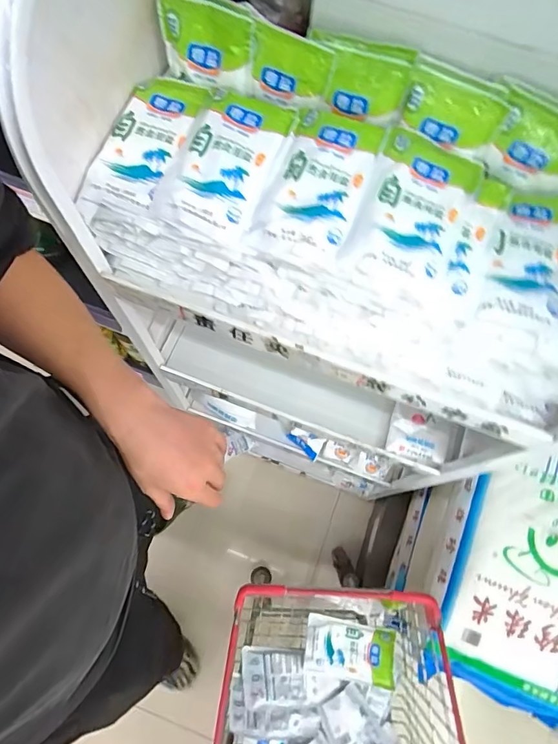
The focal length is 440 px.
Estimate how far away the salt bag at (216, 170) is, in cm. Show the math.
Edges: (264, 101), (195, 235)
Actual size ≈ 16.0 cm
Apparent size = sqrt((264 - 195)^2 + (235 - 101)^2) = 151 px
Distance from the camera = focal length * actual size / apparent size = 440 * 16.0 / 151 = 46.6 cm
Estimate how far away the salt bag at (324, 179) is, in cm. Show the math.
Edges: (349, 117), (286, 259)
Actual size ≈ 16.0 cm
Apparent size = sqrt((349 - 286)^2 + (259 - 117)^2) = 155 px
Distance from the camera = focal length * actual size / apparent size = 440 * 16.0 / 155 = 45.4 cm
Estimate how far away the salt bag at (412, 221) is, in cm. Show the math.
Edges: (435, 144), (378, 288)
Actual size ≈ 15.8 cm
Apparent size = sqrt((435 - 378)^2 + (288 - 144)^2) = 155 px
Distance from the camera = focal length * actual size / apparent size = 440 * 15.8 / 155 = 44.9 cm
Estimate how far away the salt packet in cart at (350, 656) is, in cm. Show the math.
Edges: (305, 640), (394, 661)
Actual size ≈ 19.2 cm
Apparent size = sqrt((394 - 305)^2 + (661 - 640)^2) = 91 px
Distance from the camera = focal length * actual size / apparent size = 440 * 19.2 / 91 = 92.8 cm
